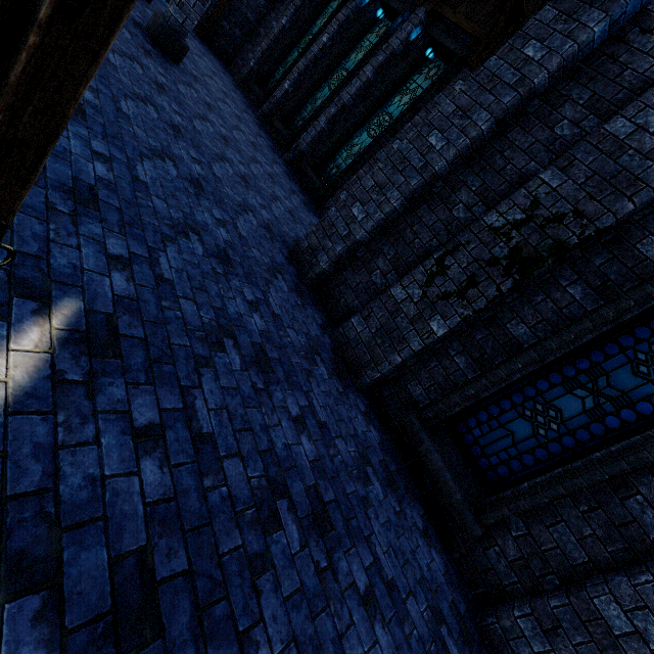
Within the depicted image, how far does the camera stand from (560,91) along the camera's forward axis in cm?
426

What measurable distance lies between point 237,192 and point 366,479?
16.6 feet

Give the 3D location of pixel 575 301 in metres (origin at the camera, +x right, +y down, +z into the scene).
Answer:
(2.86, -0.29, 3.76)

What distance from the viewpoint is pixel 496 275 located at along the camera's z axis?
4004mm

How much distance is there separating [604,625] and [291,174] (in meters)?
11.8

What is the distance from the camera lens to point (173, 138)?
5.05m

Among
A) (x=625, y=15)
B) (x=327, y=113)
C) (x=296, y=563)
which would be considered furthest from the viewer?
(x=327, y=113)

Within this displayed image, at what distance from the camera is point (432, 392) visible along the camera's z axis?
444cm

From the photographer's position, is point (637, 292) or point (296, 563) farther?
point (637, 292)

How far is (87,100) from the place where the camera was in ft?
12.4

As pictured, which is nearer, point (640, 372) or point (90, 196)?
point (90, 196)

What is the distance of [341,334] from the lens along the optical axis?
5059mm

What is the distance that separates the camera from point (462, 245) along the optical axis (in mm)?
4297

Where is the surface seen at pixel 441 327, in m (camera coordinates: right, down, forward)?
(1.49, 0.01, 4.25)

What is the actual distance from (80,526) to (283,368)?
87.9 inches

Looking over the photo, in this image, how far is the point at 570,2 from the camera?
411 centimetres

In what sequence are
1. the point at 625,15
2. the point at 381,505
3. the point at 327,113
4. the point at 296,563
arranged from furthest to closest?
the point at 327,113 → the point at 625,15 → the point at 381,505 → the point at 296,563

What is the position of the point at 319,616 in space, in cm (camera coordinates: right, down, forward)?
(-5, 191, 215)

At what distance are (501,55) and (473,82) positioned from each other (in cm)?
43

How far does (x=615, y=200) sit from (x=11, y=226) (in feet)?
17.6

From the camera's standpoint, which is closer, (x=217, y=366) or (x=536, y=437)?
(x=217, y=366)

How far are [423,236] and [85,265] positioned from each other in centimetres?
420

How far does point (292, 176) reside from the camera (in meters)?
10.9
